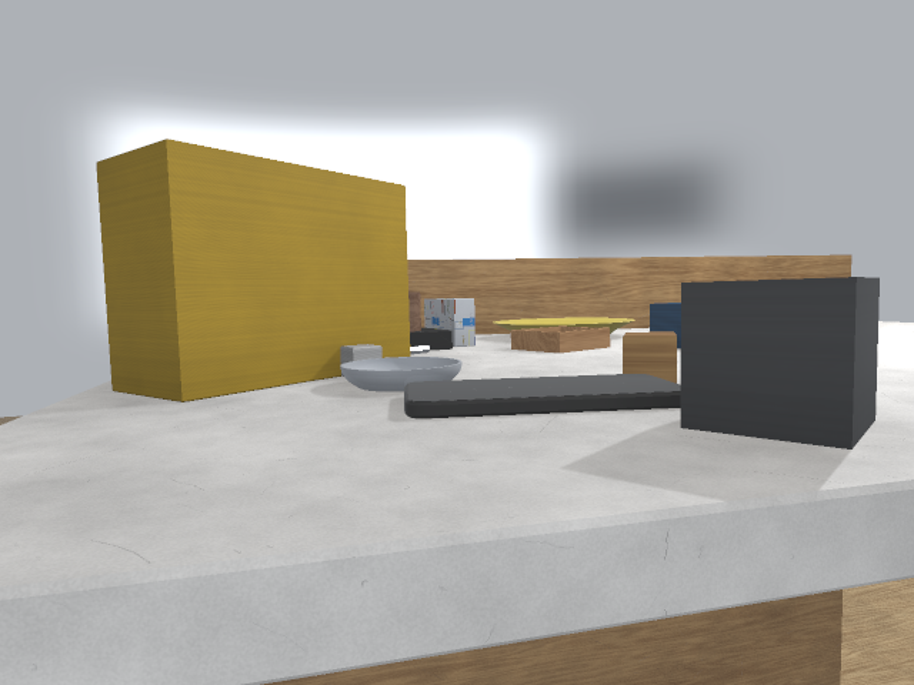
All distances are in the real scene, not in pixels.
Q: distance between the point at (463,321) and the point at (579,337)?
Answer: 5.4 inches.
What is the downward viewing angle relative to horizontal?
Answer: 5 degrees.
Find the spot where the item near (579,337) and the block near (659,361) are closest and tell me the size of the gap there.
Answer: 6.9 inches.
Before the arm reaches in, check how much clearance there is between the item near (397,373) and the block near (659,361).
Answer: 3.9 inches.
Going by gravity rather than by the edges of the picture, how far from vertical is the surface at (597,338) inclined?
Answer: 0 degrees.
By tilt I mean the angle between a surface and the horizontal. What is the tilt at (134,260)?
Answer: 90 degrees.
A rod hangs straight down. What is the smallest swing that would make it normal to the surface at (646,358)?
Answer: 90 degrees.
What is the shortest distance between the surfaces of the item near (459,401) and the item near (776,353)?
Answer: 0.5 inches.
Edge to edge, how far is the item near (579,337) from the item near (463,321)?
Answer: 2.5 inches.
